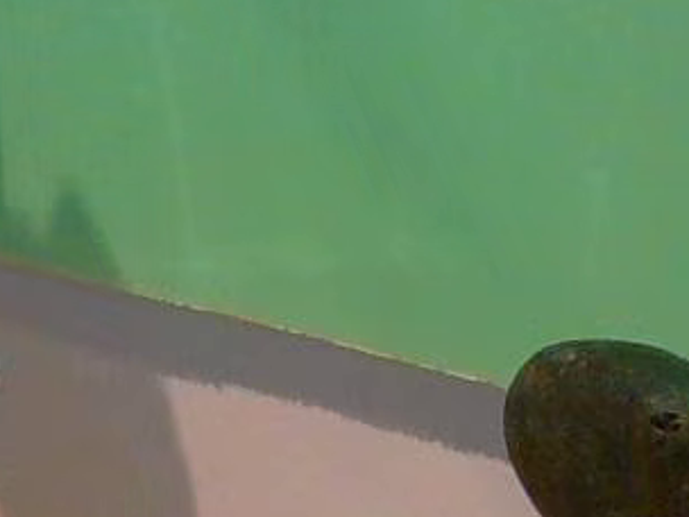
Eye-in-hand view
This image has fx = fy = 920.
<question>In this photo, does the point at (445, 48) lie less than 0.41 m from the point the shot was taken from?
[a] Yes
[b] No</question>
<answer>[a]</answer>
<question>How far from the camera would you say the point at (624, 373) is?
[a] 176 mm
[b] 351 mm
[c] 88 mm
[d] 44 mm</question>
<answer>[c]</answer>
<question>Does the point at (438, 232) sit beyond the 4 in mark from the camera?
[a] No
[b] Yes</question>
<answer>[b]</answer>
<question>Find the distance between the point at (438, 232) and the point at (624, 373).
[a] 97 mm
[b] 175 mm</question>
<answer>[b]</answer>
